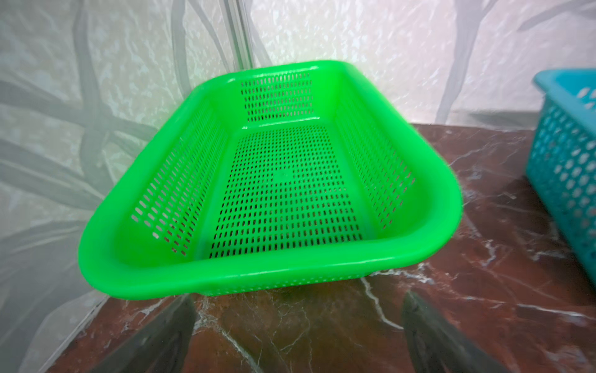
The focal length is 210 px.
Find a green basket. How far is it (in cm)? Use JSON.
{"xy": [286, 185], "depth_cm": 29.6}
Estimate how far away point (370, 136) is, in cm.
24.5
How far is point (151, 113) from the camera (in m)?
0.289
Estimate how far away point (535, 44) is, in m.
0.303
